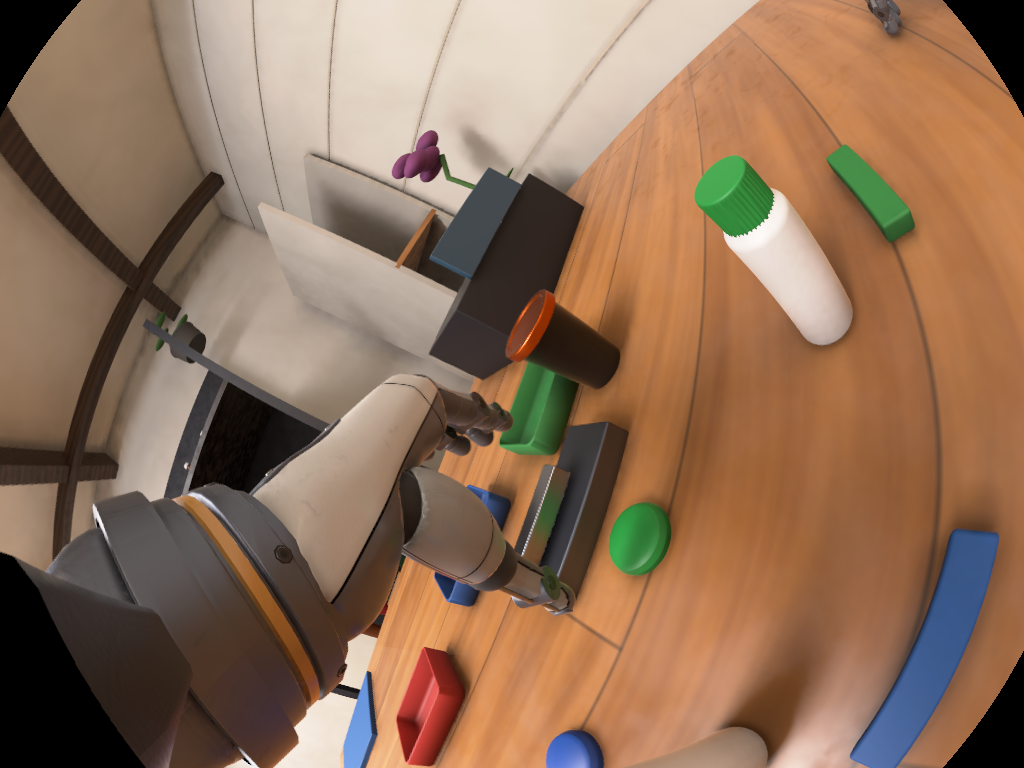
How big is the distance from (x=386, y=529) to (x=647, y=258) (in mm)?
332

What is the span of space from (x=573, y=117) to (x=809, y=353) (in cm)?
89.1

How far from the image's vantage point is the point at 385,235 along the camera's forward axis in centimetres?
140.5

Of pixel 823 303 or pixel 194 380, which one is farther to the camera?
pixel 194 380

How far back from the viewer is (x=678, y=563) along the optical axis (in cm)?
14.7

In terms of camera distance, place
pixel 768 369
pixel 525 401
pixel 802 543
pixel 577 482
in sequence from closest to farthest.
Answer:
pixel 802 543
pixel 768 369
pixel 577 482
pixel 525 401

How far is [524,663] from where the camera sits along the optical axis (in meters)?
0.202

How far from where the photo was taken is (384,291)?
127.7cm

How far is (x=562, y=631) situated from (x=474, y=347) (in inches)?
18.38

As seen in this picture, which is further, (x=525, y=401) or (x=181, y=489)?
(x=181, y=489)

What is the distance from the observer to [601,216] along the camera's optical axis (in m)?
0.502

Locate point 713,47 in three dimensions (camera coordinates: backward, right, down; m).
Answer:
(-0.332, 0.359, -0.599)

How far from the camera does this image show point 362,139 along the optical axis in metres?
0.938

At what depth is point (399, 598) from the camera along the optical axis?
1.963 ft

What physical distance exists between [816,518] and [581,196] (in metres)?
0.761

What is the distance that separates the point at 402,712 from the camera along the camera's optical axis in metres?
0.271

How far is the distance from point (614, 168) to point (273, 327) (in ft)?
6.474

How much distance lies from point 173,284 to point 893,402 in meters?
2.784

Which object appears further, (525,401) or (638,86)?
(638,86)

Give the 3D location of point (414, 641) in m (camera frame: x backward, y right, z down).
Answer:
(-0.416, -0.149, 0.394)

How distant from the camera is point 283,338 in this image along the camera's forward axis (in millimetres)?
1720

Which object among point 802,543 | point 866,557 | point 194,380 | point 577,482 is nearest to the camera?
point 866,557

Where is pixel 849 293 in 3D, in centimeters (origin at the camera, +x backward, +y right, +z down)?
(-10.7, 16.3, -4.4)
